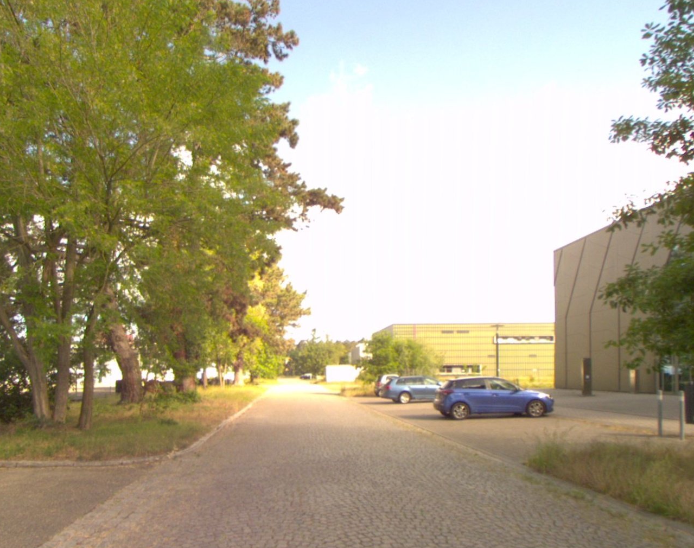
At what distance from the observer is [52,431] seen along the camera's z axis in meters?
10.0

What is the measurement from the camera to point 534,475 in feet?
26.7

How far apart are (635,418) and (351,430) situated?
970 centimetres

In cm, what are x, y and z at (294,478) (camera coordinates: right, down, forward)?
(-86, 326, 743)

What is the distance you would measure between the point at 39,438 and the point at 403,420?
12.7 meters

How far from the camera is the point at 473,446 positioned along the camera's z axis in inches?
465

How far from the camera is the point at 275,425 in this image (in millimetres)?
15420

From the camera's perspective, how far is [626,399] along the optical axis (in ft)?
81.8

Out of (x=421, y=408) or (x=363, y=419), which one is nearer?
(x=363, y=419)

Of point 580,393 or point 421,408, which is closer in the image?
point 421,408

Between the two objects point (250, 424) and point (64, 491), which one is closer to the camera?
point (64, 491)

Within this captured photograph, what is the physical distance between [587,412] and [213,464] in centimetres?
1608

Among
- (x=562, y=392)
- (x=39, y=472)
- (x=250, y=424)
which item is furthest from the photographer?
(x=562, y=392)

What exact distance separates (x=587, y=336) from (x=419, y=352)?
4208 cm

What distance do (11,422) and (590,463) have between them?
1261 centimetres

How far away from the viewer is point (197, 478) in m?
7.51

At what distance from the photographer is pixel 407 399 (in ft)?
86.2

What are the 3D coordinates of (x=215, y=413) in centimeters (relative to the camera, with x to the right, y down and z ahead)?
(-463, 482, 1623)

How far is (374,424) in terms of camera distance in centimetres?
1619

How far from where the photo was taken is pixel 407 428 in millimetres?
15670

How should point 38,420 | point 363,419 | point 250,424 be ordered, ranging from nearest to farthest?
point 38,420
point 250,424
point 363,419

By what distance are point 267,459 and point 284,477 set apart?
1849 millimetres

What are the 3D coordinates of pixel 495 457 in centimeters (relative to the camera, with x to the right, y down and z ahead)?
(308, 390, 1040)
